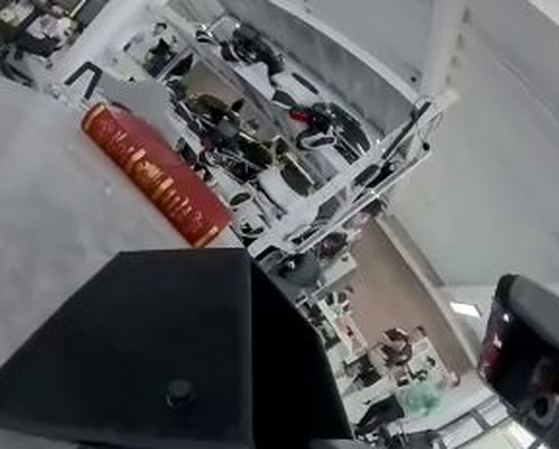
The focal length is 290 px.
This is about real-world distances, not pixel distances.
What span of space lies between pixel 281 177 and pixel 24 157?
4.014 ft

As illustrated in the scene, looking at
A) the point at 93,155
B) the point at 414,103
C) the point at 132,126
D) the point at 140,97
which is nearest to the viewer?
the point at 93,155

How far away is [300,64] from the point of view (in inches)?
82.13

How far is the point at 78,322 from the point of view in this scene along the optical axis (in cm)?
13.3

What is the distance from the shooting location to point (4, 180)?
0.182m

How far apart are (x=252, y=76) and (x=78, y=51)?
151.3cm

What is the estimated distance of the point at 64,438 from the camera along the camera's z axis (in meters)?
0.070

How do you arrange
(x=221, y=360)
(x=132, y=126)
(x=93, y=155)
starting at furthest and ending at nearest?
(x=132, y=126) > (x=93, y=155) > (x=221, y=360)

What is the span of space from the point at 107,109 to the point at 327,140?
100.8cm

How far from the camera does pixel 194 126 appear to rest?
1.476 meters

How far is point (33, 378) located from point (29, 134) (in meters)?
0.300

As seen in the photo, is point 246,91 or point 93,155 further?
point 246,91

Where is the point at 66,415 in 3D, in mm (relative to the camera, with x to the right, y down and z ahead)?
(-77, 68, 73)

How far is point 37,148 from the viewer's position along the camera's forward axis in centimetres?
25.7

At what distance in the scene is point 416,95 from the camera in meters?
1.230

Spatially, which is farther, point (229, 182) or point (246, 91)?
point (246, 91)

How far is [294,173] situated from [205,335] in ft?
4.495

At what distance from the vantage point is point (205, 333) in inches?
5.32

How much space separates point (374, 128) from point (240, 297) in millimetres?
1888

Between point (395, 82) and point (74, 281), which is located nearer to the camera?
point (74, 281)

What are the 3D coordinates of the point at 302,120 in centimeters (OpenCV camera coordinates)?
(10.4, -43.7, 128.2)

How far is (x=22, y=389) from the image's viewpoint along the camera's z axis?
0.079m

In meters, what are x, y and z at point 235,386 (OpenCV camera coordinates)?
(-0.016, 0.063, 0.102)
